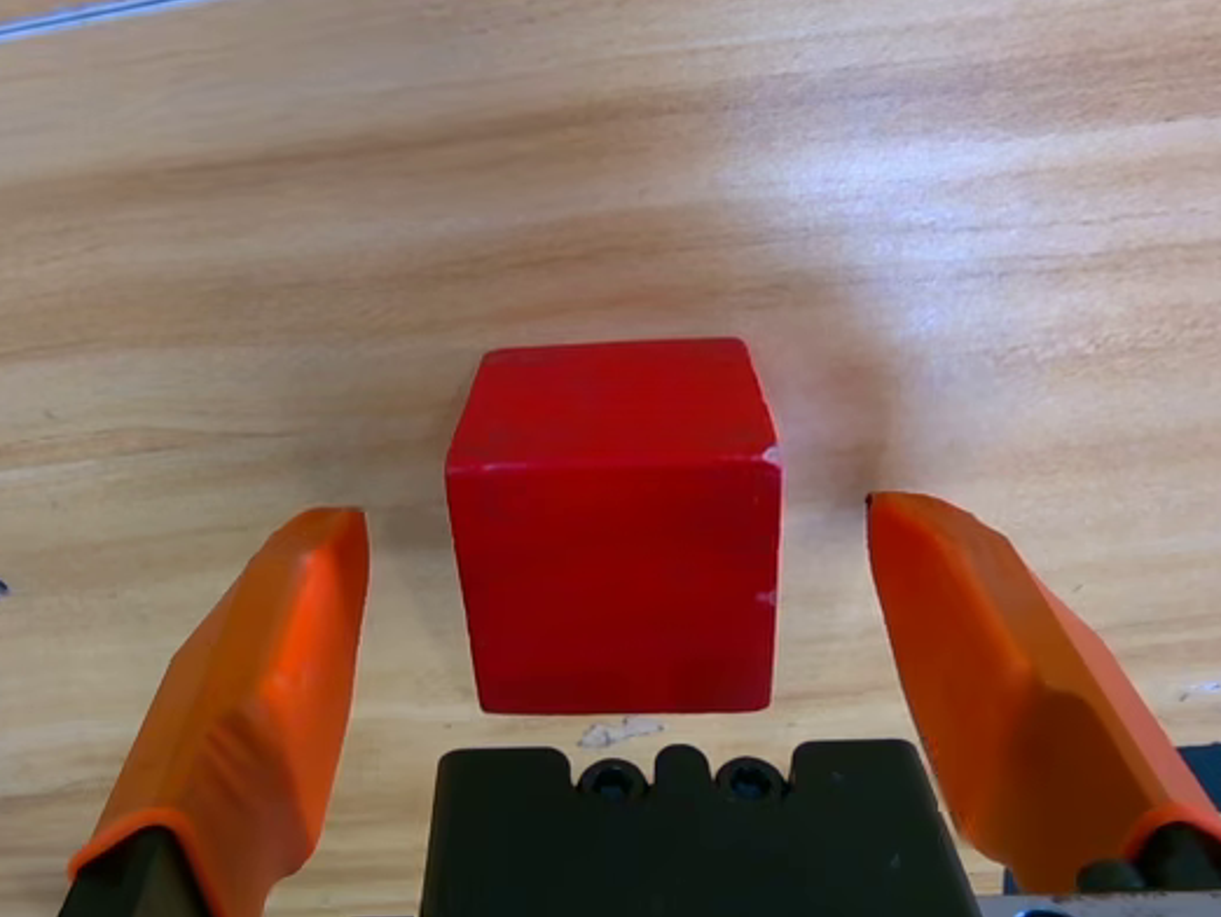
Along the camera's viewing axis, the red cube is 4 inches out.
